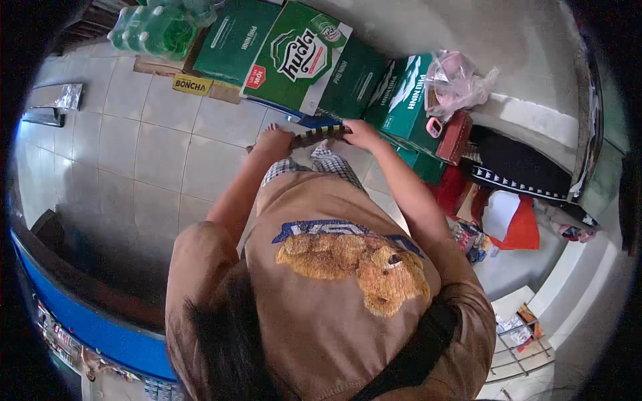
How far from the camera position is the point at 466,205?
0.827 metres

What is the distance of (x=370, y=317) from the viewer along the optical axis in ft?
0.499

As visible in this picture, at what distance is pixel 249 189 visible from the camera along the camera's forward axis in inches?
14.02

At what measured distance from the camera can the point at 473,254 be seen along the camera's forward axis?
2.012m

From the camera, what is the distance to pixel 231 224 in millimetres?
301

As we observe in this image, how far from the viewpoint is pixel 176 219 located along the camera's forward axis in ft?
3.675

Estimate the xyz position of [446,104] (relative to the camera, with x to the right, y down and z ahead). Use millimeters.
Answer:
(395, -319, 516)

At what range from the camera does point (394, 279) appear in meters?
0.178

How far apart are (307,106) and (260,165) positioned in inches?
12.39

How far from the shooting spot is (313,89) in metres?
0.561

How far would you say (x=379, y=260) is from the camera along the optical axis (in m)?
0.197

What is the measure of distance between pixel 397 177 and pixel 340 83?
0.577m

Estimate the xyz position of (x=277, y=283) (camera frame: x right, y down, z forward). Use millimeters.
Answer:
(-43, 73, 174)

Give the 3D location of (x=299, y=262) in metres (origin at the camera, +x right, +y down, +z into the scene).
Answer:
(-0.024, 0.058, 0.194)

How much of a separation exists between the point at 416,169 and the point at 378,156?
20.73 inches
